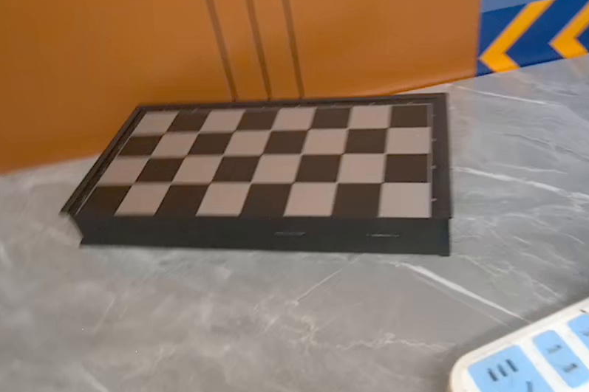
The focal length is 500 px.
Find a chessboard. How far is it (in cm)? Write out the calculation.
Location: (300, 174)
Endpoints: (86, 174), (448, 174)
Apparent size = 448 − 86 = 362 px
Real size ≈ 31.1 cm
Distance = focal length × real size / apparent size = 500 × 31.1 / 362 = 43.0 cm
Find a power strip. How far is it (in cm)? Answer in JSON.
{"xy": [566, 368], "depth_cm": 26.8}
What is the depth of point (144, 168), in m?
0.436
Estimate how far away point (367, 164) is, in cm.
40.0
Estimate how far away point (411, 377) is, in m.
0.309
